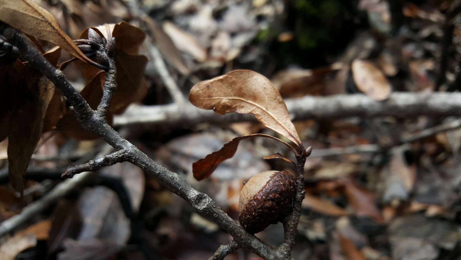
1. Planning a pinch grasp: is the acorn narrower than the 3 centimetres finger gap?
A) No
B) Yes
B
2. Looking at the brown dried leaf at (246,100), how wide is it? A rough figure will do.
1 centimetre
3. So how far away from us is the acorn in this picture?
A) 7 centimetres
B) 14 centimetres
A
4. Checking: how far is the twig at (138,156) from my camera right now?
A) 7 centimetres
B) 11 centimetres
A
